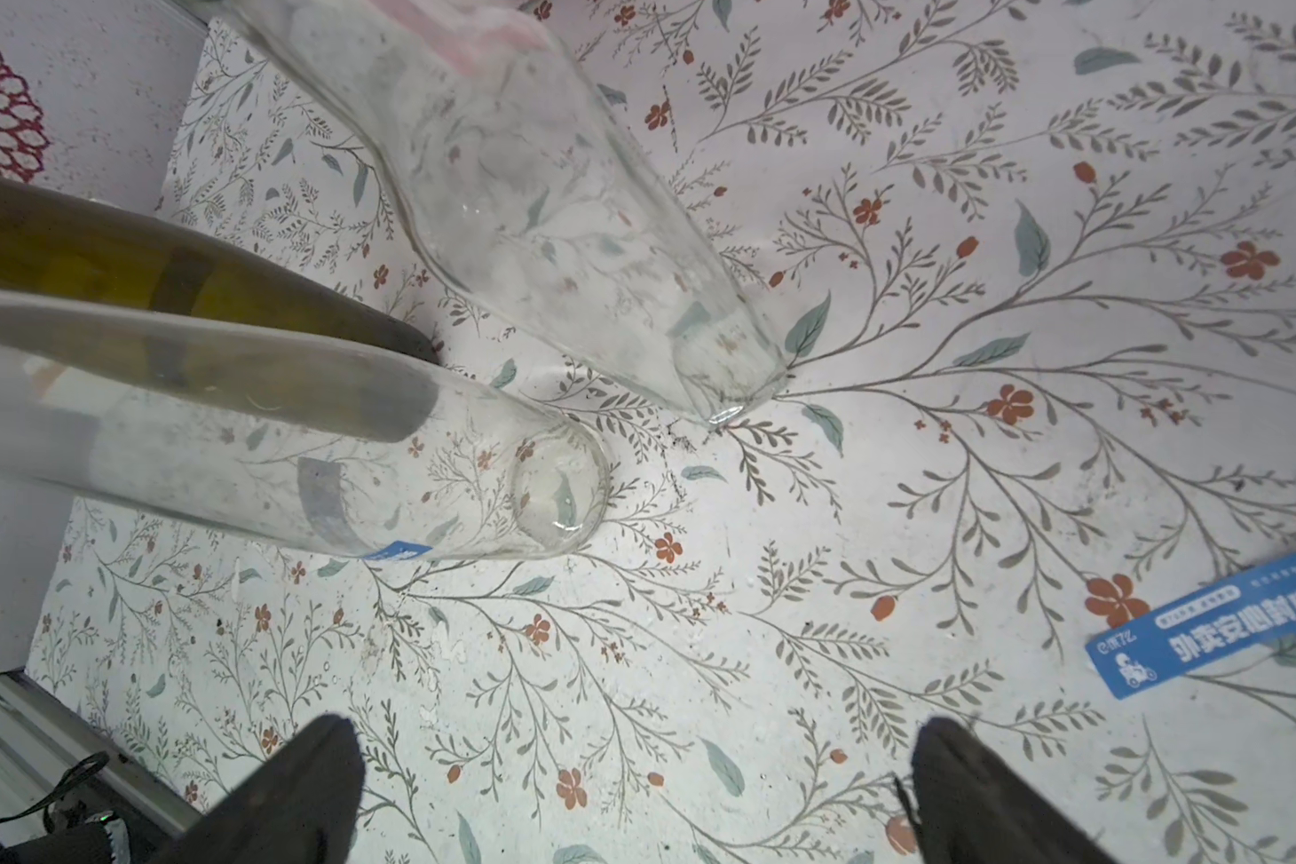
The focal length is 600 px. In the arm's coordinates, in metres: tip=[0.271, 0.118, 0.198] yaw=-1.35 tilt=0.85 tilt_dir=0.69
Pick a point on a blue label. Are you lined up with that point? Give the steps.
Blue label: at (1284, 598)
Where the gripper would land, going straight down: (842, 652)
Offset right in the picture ≈ 0.144 m
Offset up in the picture ≈ 0.022 m
Picture right, in the arm's axes = (cos(yaw), sin(yaw)) = (cos(-1.35), sin(-1.35)) = (0.219, -0.976)
Picture up, in the arm's axes = (-sin(yaw), cos(yaw)) = (0.976, 0.219)
Move = offset right × picture right + offset up × picture up = 0.144 × (0.219, -0.976) + 0.022 × (0.976, 0.219) = (0.053, -0.136) m
New position = tip + move = (0.271, 0.118) + (0.053, -0.136) = (0.324, -0.018) m
Length of the move = √(0.053² + (-0.136)²) = 0.146 m
Lined up (within 0.02 m)? 0.146 ≥ 0.02, so no
